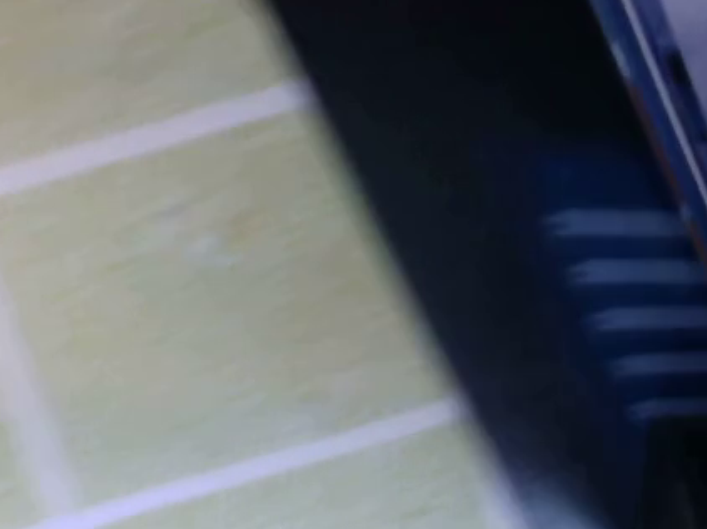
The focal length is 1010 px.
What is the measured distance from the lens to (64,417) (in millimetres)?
140

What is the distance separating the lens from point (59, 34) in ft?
0.415

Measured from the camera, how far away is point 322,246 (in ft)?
0.443

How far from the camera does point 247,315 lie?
137mm

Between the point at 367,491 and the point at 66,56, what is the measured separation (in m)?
0.073

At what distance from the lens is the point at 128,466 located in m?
0.143

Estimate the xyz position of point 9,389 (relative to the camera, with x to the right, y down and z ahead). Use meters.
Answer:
(-0.047, 0.017, 0.138)

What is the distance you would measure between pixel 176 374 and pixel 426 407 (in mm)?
35

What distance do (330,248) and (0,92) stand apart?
0.047 meters

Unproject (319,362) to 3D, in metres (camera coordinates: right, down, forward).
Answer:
(-0.005, 0.014, 0.140)

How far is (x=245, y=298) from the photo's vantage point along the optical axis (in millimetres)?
137

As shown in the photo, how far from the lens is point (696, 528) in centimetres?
9.0

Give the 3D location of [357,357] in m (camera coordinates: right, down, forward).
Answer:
(0.001, 0.013, 0.143)

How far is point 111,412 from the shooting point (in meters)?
0.140

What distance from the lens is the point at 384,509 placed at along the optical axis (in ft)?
0.483
